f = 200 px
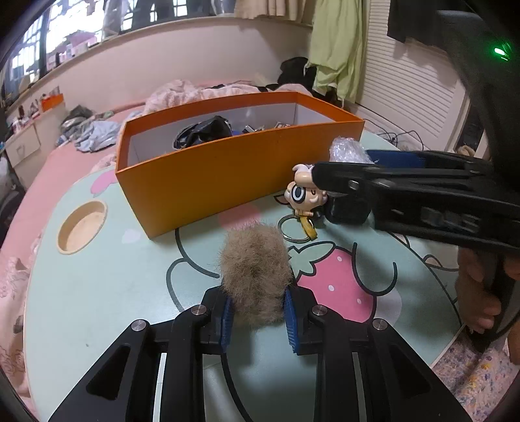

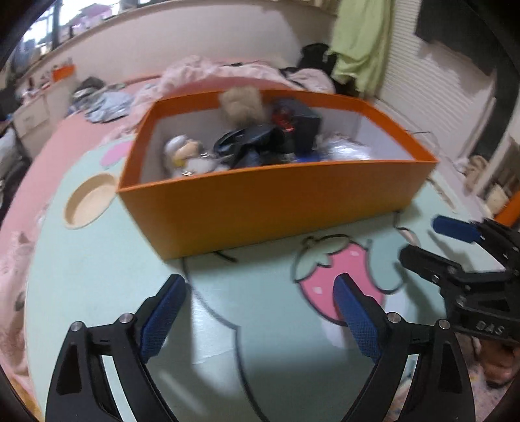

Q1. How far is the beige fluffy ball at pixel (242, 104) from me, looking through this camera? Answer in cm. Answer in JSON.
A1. {"answer_cm": 14.0}

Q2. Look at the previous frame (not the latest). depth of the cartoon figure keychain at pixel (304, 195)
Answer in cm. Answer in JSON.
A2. {"answer_cm": 14.6}

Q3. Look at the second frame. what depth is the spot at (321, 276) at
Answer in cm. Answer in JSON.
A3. {"answer_cm": 12.5}

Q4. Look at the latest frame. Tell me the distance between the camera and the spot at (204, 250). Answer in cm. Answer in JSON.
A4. {"answer_cm": 12.4}

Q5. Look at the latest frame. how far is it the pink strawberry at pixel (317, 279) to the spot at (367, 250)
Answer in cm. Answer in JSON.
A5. {"answer_cm": 5.0}

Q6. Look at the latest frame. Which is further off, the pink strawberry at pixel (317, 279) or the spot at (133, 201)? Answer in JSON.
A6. {"answer": "pink strawberry at pixel (317, 279)"}

